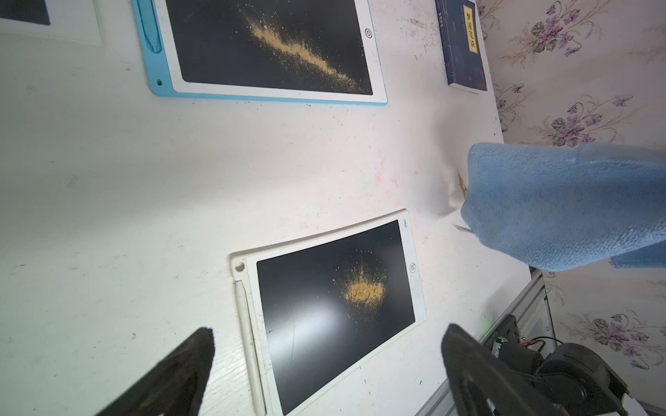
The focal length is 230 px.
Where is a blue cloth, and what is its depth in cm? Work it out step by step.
Pixel: (563, 207)
Opposite edges: (563, 147), (563, 270)
Span in the image = 270 - 147 = 123 px
Real span ≈ 12.9 cm
Depth = focal length * real span / span in the image = 230 * 12.9 / 123 = 24.1 cm
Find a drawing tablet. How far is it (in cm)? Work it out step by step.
Pixel: (334, 296)
Opposite edges: (311, 238), (349, 373)
Span in the image = sqrt((349 - 311)^2 + (373 - 238)^2) = 140 px
Real span ≈ 15.2 cm
Depth = focal length * real span / span in the image = 230 * 15.2 / 140 = 25.0 cm
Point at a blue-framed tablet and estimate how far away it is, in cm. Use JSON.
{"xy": [232, 49], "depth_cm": 22.8}
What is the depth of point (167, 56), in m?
0.198
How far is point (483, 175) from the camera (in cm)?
33.2
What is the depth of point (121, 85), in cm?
18.1
